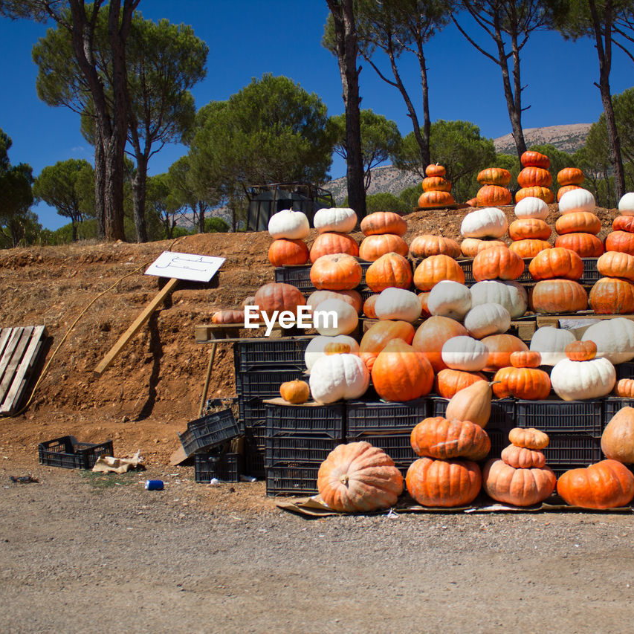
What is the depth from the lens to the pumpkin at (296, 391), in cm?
498.0
